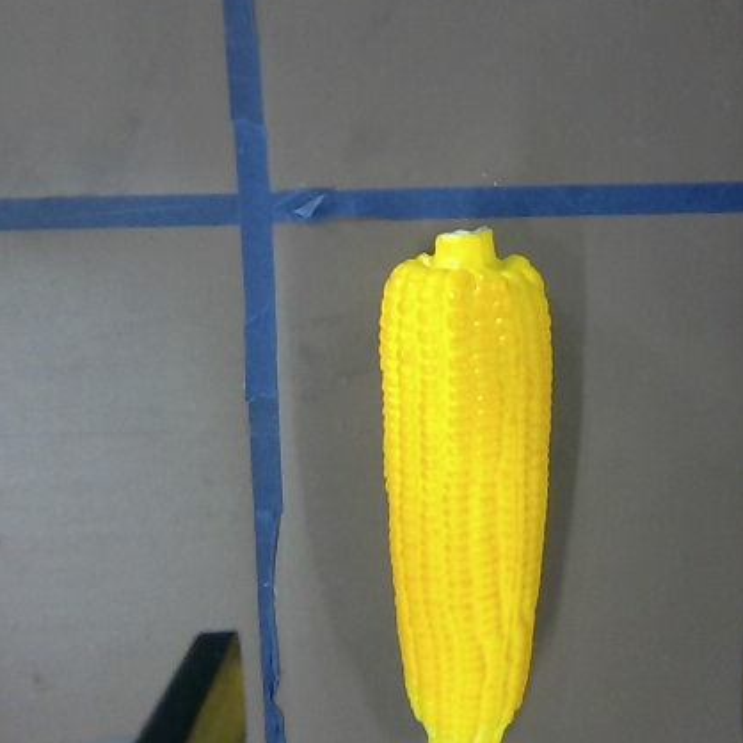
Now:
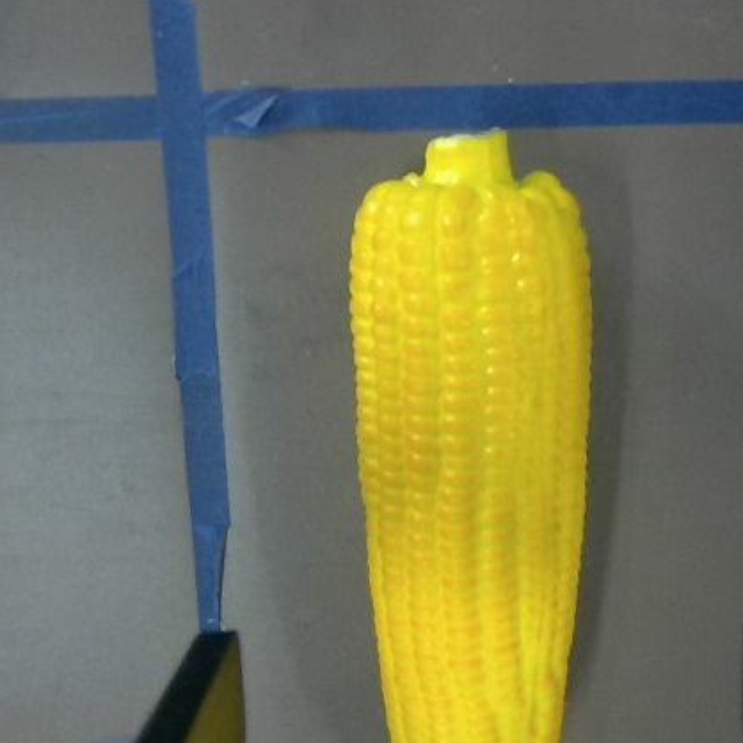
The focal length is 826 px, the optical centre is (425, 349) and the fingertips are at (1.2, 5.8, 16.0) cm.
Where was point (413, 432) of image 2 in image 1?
[425, 441]
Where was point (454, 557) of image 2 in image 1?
[453, 529]
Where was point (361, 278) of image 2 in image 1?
[390, 332]
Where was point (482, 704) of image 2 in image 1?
[472, 638]
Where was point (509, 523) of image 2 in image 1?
[492, 505]
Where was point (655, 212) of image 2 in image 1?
[601, 278]
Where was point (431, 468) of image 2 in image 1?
[437, 466]
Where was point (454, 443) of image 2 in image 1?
[454, 448]
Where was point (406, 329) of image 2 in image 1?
[421, 369]
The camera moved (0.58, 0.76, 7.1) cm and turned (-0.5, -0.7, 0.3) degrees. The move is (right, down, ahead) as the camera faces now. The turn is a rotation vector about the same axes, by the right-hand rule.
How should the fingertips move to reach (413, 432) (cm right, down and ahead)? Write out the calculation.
In image 1: (425, 441)
Lens distortion: small
With the camera's turn undone = (425, 441) rotated by (0.5, 0.7, -0.3) degrees = (436, 434)
Shift in x = 436 - 413 = 23 px
Pixels from centre = 436 - 425 = 11 px
Depth = (focal length * move right - pixels from centre * move ahead) / shift = (826 * 0.58 - 11 * 7.1) / 23 = (479.08 - 78.1) / 23 = 400.98 / 23 = 17.4 cm
Right of the camera = (x - centre x) * depth / focal length = (413 - 425) * 17.4 / 826 = -0.3 cm
Down from the camera = (y - centre y) * depth / focal length = (432 - 349) * 17.4 / 826 = 1.7 cm
Offset = (right, down, depth) - fingertips = (-0.3, 1.7, 17.4) - (1.2, 5.8, 16.0) = (-1.5, -4.1, 1.4) cm
Between the fingers? no
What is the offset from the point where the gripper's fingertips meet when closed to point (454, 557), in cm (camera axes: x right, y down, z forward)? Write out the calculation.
In image 1: (453, 529)
Lens distortion: small
With the camera's turn undone = (453, 529) rotated by (0.5, 0.7, -0.3) degrees = (464, 521)
Shift in y = 521 - 557 = -36 px
Pixels from centre = 521 - 349 = 172 px
Depth = (focal length * move down - pixels from centre * move ahead) / shift = (826 * 0.76 - 172 * 7.1) / (-36) = (627.76 - 1221.2) / (-36) = -593.44 / (-36) = 16.5 cm
Right of the camera = (x - centre x) * depth / focal length = (454 - 425) * 16.5 / 826 = 0.6 cm
Down from the camera = (y - centre y) * depth / focal length = (557 - 349) * 16.5 / 826 = 4.2 cm
Offset = (right, down, depth) - fingertips = (0.6, 4.2, 16.5) - (1.2, 5.8, 16.0) = (-0.6, -1.6, 0.5) cm
Between the fingers? maybe
